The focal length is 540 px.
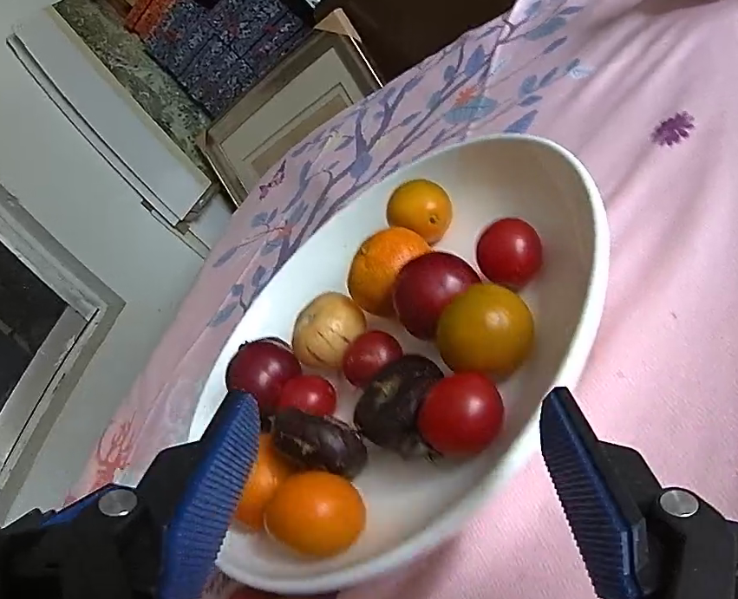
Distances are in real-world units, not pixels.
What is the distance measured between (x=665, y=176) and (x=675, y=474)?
0.143 m

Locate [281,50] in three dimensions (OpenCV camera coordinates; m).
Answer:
(-0.260, -0.707, 1.400)

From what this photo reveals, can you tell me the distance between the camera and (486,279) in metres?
0.223

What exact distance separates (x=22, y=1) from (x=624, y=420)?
190.6 centimetres

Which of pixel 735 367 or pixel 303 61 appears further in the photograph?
pixel 303 61

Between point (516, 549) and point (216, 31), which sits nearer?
point (516, 549)

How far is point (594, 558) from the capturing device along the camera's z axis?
0.078 metres

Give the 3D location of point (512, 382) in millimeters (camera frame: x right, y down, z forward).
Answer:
(55, 33, 199)

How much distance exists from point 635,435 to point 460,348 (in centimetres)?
6.9

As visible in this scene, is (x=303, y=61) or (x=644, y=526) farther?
(x=303, y=61)

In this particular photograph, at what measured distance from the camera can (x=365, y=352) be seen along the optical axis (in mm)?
240

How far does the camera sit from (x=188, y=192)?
159.1 centimetres

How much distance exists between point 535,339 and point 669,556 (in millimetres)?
139

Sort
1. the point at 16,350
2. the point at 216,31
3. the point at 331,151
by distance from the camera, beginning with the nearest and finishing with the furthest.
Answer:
the point at 331,151
the point at 16,350
the point at 216,31

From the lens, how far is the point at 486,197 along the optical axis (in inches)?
11.07

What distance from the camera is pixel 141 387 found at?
0.523 meters

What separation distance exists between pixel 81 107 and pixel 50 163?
202 millimetres

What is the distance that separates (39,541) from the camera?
74 millimetres

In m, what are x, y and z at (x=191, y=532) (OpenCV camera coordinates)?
(-0.031, 0.040, 0.082)

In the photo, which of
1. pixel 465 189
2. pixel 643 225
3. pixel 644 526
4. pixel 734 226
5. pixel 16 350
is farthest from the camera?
pixel 16 350

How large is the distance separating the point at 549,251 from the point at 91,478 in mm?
476

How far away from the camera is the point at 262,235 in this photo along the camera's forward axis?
59.0 cm

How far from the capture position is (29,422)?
1.175 metres
